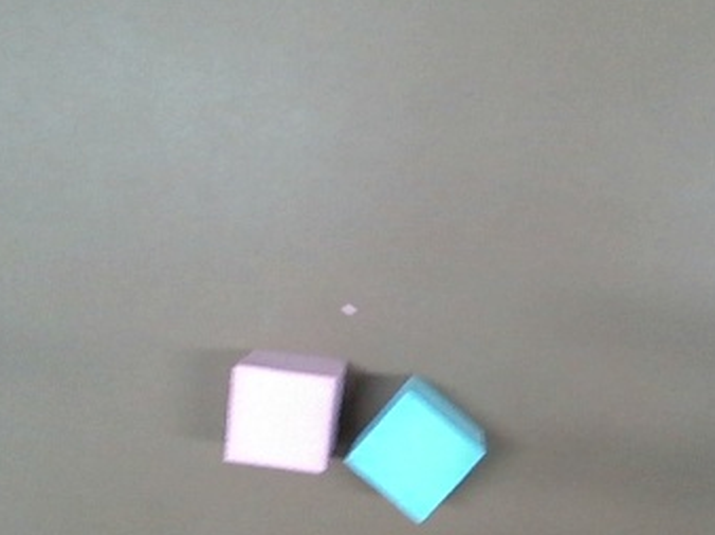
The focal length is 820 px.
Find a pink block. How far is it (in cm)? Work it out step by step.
Pixel: (282, 392)
Opposite edges: (229, 404), (336, 417)
Span in the image = sqrt((336 - 229)**2 + (417 - 404)**2) = 108 px
True span ~ 6.5 cm
Depth = focal length * true span / span in the image = 820 * 6.5 / 108 = 49.4 cm
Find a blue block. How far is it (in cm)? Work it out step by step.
Pixel: (419, 449)
Opposite edges: (377, 414), (458, 485)
Span in the image = sqrt((458 - 377)**2 + (485 - 414)**2) = 108 px
True span ~ 6.7 cm
Depth = focal length * true span / span in the image = 820 * 6.7 / 108 = 50.9 cm
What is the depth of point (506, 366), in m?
0.550
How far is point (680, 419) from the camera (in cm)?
56.1
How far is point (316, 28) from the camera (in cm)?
50.8
